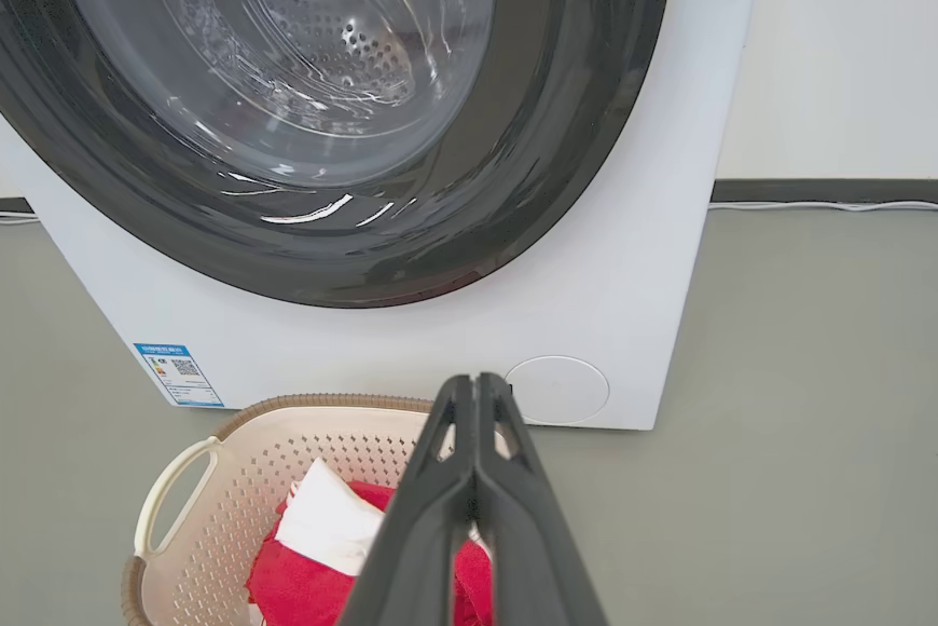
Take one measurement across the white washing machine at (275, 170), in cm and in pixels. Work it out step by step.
Actual size ≈ 59.6 cm
Edge pixels: (11, 170), (714, 170)
Size in the image = 714 − 11 = 703 px
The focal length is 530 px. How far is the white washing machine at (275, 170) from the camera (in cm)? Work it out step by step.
Depth = focal length × actual size / size in the image = 530 × 59.6 / 703 = 44.9 cm
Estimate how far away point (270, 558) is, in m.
0.445
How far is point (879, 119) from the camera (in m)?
0.872
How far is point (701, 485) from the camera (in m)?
0.577
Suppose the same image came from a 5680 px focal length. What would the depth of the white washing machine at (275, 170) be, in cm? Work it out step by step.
Depth = focal length × actual size / size in the image = 5680 × 59.6 / 703 = 481.5 cm
